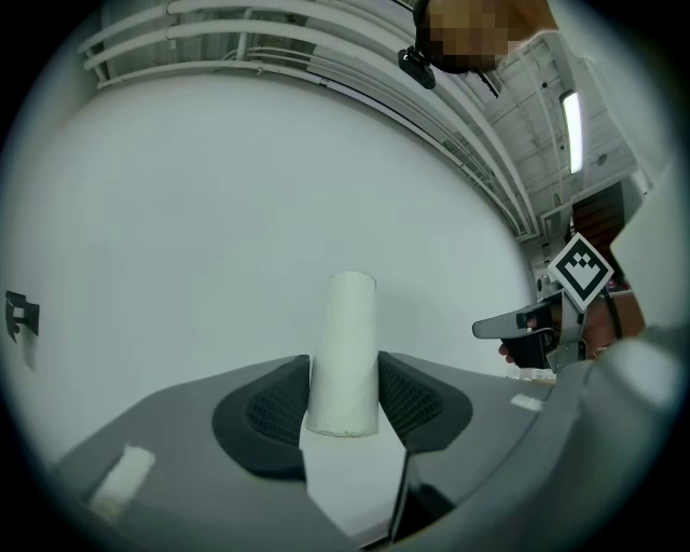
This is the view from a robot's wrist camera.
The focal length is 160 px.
point (336, 299) distance to camera: 12.3 cm
camera-to-point (257, 331) distance: 31.7 cm
camera range to point (309, 215): 44.6 cm
point (389, 175) observed depth: 68.7 cm
closest to lens, point (467, 193) or point (450, 210): point (450, 210)
